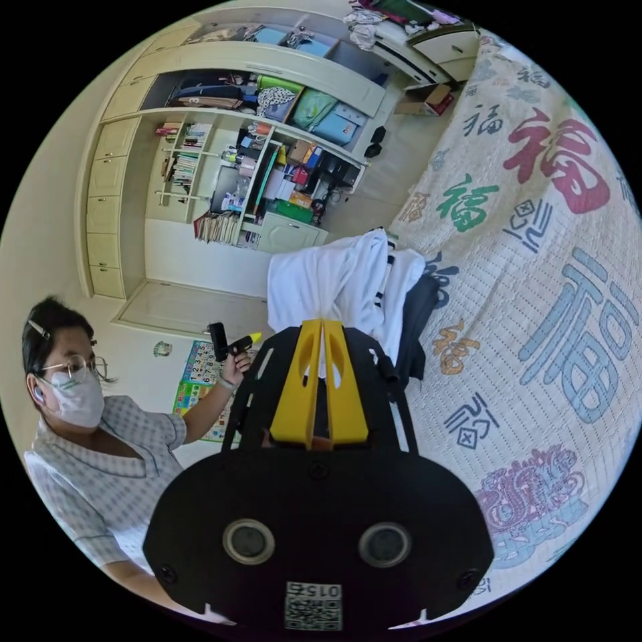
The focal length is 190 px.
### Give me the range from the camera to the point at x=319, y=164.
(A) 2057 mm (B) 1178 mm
B

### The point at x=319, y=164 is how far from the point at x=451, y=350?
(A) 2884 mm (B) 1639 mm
B

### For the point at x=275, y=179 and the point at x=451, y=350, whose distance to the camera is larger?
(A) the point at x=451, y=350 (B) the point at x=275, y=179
B

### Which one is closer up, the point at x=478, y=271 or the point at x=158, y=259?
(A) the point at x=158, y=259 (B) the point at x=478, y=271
B

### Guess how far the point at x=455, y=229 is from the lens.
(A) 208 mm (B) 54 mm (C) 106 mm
A

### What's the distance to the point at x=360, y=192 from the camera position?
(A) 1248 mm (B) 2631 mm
A

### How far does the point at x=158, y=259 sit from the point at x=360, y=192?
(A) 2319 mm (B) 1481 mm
A

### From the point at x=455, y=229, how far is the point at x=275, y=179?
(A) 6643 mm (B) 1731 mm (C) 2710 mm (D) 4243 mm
B

